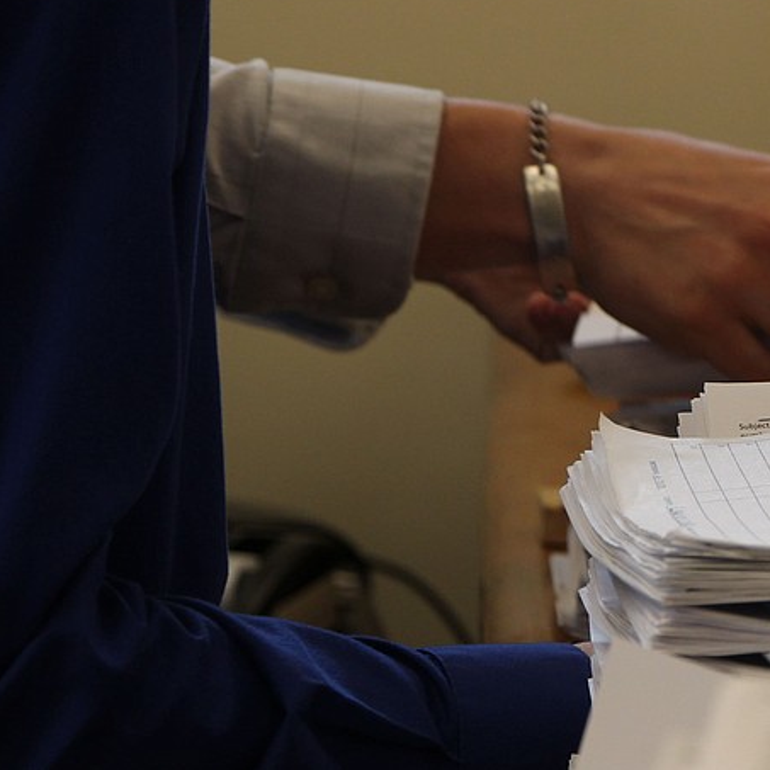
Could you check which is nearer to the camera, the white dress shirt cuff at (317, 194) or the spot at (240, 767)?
the spot at (240, 767)
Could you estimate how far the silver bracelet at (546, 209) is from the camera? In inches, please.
42.4 inches
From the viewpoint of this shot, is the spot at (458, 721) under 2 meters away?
yes
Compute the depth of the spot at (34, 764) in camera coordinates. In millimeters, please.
816 millimeters
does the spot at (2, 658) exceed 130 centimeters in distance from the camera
no
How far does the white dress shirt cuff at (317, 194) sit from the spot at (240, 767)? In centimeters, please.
32.0 centimeters
